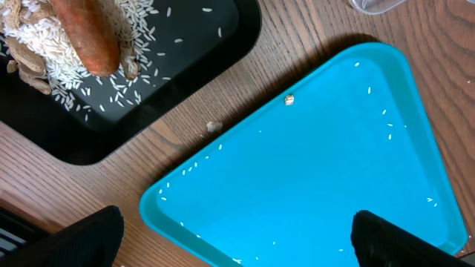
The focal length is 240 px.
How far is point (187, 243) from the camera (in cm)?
29.8
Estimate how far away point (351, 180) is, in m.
0.286
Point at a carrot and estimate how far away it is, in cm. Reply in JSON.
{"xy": [88, 33], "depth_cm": 15.1}
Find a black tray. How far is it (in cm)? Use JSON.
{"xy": [171, 81], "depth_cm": 20.0}
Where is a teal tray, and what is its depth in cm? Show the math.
Location: (319, 170)
Edge pixels: (159, 234), (434, 140)
Size in pixels = √((434 − 159)² + (234 − 140)²) = 291 px
Physical size ≈ 31.8 cm
Depth = focal length × physical size / size in pixels = 240 × 31.8 / 291 = 26.2 cm
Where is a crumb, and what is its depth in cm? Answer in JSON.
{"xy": [214, 127], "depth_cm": 23.4}
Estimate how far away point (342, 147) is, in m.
0.258
